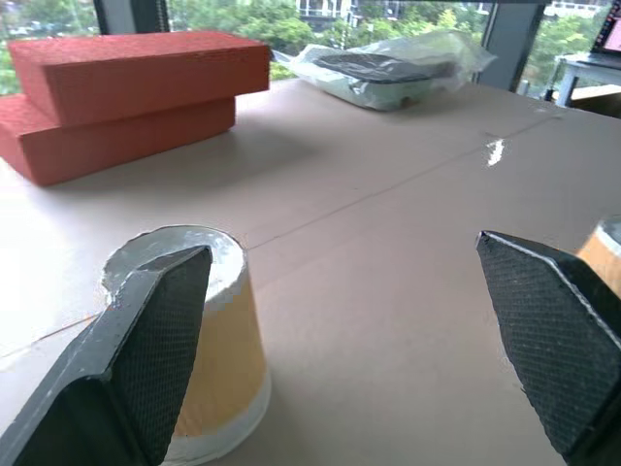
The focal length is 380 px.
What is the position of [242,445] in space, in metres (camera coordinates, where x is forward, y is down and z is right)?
(0.171, 0.096, -0.031)

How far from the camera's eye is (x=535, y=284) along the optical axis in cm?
7.8

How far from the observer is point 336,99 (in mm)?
646

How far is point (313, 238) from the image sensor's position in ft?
1.020

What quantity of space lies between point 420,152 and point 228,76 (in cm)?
24.4

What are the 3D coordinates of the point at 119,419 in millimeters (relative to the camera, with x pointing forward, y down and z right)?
(61, 30, -31)

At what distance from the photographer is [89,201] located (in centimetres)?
33.8

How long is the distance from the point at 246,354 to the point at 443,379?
111 millimetres

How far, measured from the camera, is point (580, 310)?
0.065 metres

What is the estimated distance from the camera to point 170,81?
36.9cm

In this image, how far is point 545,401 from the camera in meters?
0.074

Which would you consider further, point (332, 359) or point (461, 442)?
point (332, 359)

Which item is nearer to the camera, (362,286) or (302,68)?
(362,286)

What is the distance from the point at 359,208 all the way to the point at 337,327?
0.147 meters

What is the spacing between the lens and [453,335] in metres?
0.230

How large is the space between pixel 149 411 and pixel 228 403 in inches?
4.23

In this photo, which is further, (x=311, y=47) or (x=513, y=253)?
(x=311, y=47)
